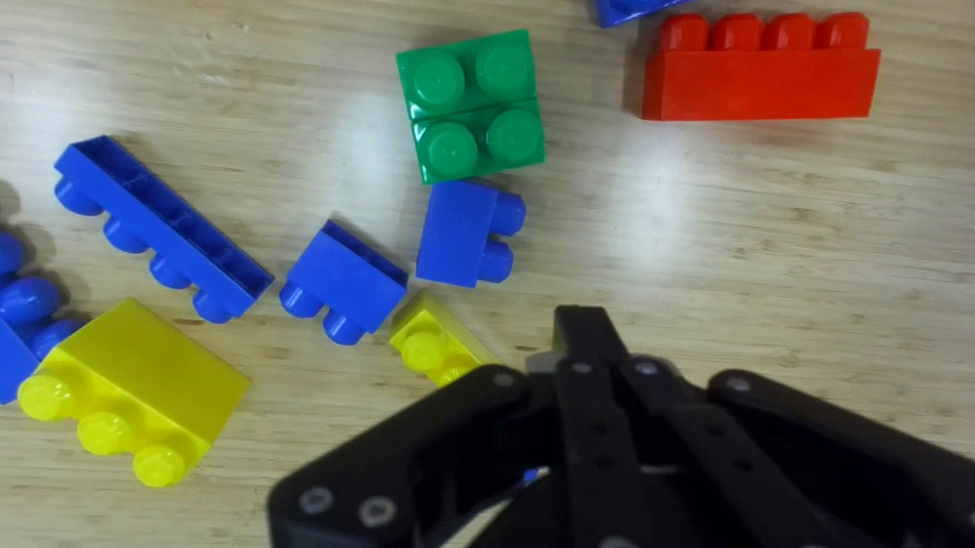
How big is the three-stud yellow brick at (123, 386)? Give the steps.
Real size: about 9.2 cm
Endpoints: (61, 343), (210, 446)
Size in pixels = sqrt((210 - 61)^2 + (446 - 343)^2) = 181 px
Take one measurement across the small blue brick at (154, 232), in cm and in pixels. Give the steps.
Real size: about 4.0 cm
Endpoints: (137, 253), (182, 200)
Size in pixels = sqrt((182 - 137)^2 + (253 - 200)^2) = 70 px
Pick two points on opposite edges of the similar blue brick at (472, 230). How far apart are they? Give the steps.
Real size: about 6.1 cm
Endpoints: (460, 285), (482, 186)
Size in pixels = sqrt((482 - 460)^2 + (285 - 186)^2) = 101 px
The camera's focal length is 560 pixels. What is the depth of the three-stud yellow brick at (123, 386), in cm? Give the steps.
Distance = focal length * real size / size in pixels = 560 * 9.2 / 181 = 28.5 cm
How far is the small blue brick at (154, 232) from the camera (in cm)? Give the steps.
Distance = focal length * real size / size in pixels = 560 * 4.0 / 70 = 32.0 cm
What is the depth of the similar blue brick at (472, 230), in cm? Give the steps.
Distance = focal length * real size / size in pixels = 560 * 6.1 / 101 = 33.8 cm
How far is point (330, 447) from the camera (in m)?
0.41
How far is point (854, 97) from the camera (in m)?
0.33
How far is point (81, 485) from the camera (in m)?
0.40
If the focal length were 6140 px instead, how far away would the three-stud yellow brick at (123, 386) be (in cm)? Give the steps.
Distance = focal length * real size / size in pixels = 6140 * 9.2 / 181 = 312.1 cm
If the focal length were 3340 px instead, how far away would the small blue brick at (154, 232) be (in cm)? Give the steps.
Distance = focal length * real size / size in pixels = 3340 * 4.0 / 70 = 190.9 cm
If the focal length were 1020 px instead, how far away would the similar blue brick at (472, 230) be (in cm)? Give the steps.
Distance = focal length * real size / size in pixels = 1020 * 6.1 / 101 = 61.6 cm
